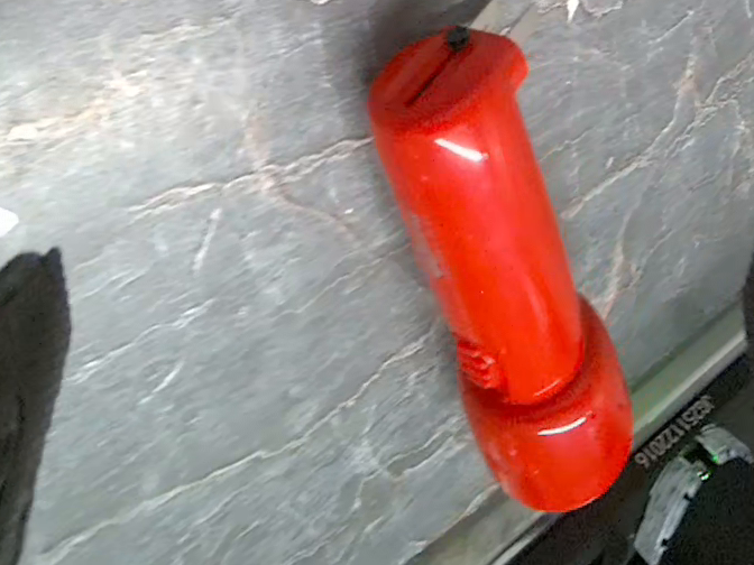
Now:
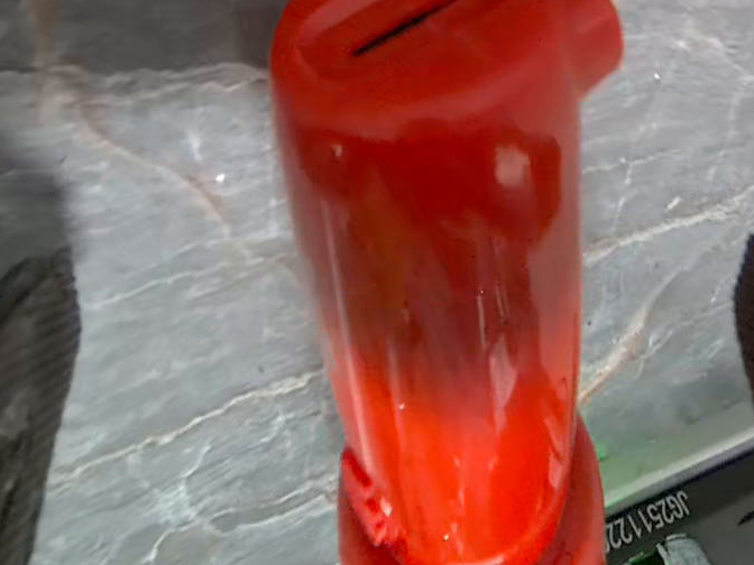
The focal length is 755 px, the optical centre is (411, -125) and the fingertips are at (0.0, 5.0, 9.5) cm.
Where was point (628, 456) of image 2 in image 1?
[654, 372]
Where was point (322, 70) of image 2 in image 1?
[392, 125]
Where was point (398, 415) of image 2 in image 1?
[483, 318]
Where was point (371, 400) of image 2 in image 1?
[469, 311]
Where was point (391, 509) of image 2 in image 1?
[491, 362]
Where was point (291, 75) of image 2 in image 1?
[382, 126]
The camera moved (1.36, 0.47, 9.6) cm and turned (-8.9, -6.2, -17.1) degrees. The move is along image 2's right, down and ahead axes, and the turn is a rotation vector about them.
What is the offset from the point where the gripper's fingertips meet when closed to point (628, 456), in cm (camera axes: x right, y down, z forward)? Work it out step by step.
Match in image 1: (654, 372)
Lens distortion: small
Without the rotation = (654, 372) rotated by (8.9, 6.2, 17.1) degrees = (586, 287)
Parallax in y = 287 - 456 = -169 px
Pixels from centre = 287 - (-125) = 412 px
Depth = (focal length * move down - pixels from centre * move ahead) / parallax = (755 * 0.47 - 412 * 9.6) / (-169) = (354.85 - 3955.2) / (-169) = -3600.35 / (-169) = 21.3 cm
Right of the camera: about 6.2 cm
Down from the camera: about 15.4 cm
Offset = (right, down, depth) - fingertips = (6.2, 15.4, 21.3) - (0.0, 5.0, 9.5) = (6.2, 10.4, 11.8) cm
Between the fingers? no
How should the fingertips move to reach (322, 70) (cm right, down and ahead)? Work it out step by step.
Match in image 1: (392, 125)
Lens distortion: small, but non-square pixels can throw off triangulation
Estimated depth: about 8.0 cm
Right of the camera: about -0.9 cm
Down from the camera: about 1.9 cm
Offset = (right, down, depth) - fingertips = (-0.9, 1.9, 8.0) - (0.0, 5.0, 9.5) = (-0.9, -3.1, -1.5) cm
Between the fingers? no
